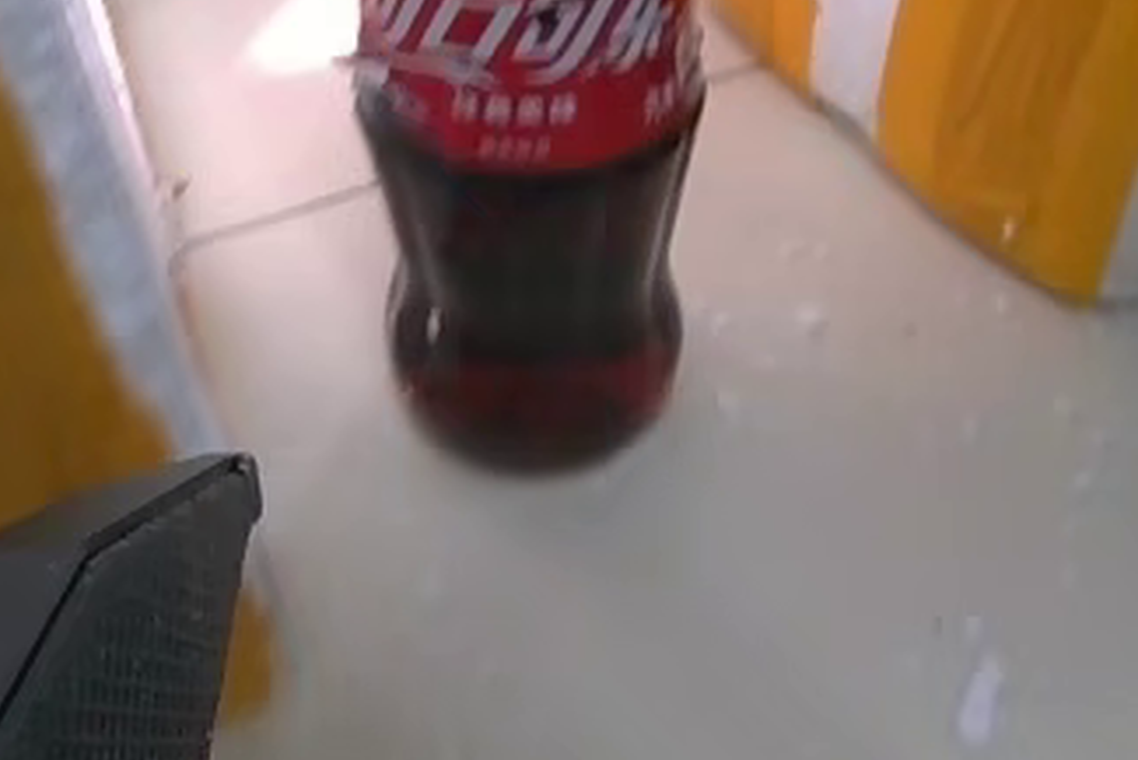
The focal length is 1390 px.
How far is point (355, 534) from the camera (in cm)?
26.7
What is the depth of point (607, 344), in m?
0.254
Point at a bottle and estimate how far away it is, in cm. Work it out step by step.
Position in the image: (530, 85)
Edges: (363, 13), (692, 5)
Span in pixels = sqrt((692 - 363)^2 + (13 - 5)^2) = 329 px
True span: about 5.0 cm
Depth = focal length * true span / span in pixels = 1390 * 5.0 / 329 = 21.1 cm
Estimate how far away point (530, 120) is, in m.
0.211
